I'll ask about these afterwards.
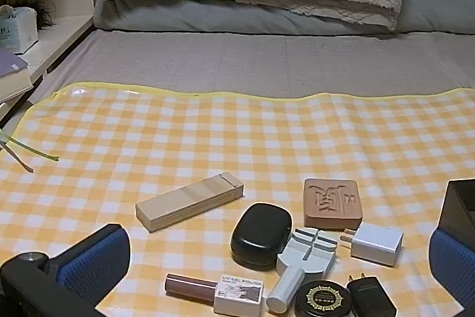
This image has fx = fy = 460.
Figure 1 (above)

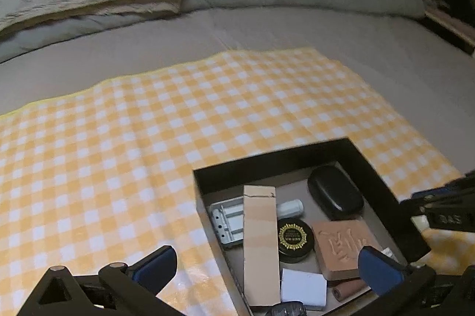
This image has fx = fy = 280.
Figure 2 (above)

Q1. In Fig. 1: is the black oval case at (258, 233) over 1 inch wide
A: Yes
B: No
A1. A

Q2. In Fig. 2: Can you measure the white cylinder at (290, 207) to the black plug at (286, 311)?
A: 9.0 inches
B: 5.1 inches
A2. B

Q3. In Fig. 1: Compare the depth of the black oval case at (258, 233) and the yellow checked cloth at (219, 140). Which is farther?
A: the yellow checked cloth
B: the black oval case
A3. A

